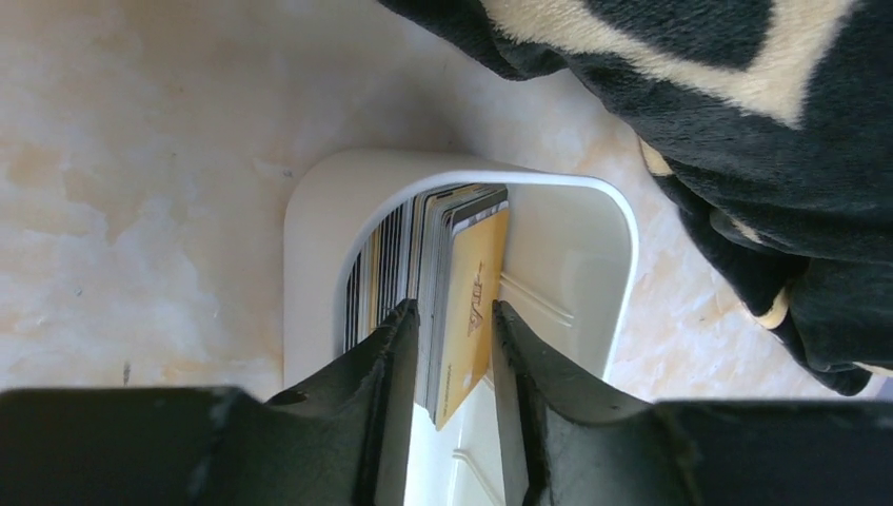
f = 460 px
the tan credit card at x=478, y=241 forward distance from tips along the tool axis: 0.037 meters
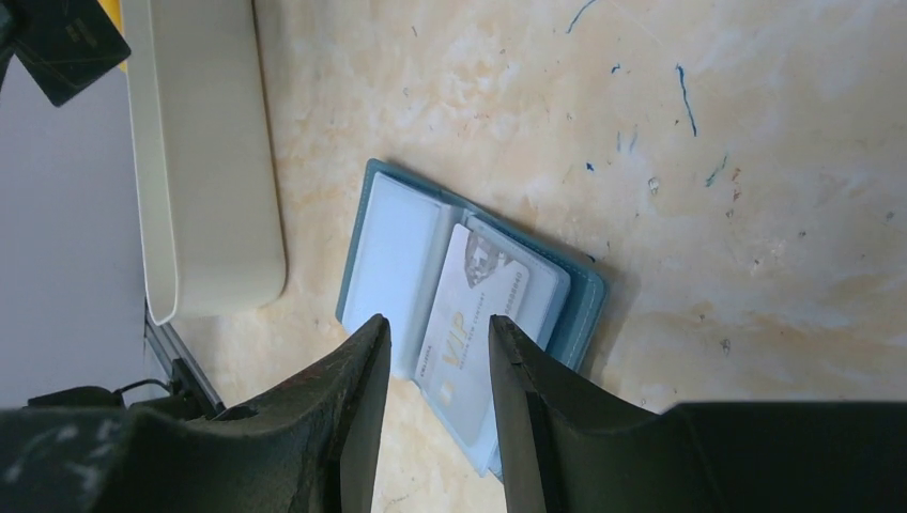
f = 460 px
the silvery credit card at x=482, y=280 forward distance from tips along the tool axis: 0.038 meters
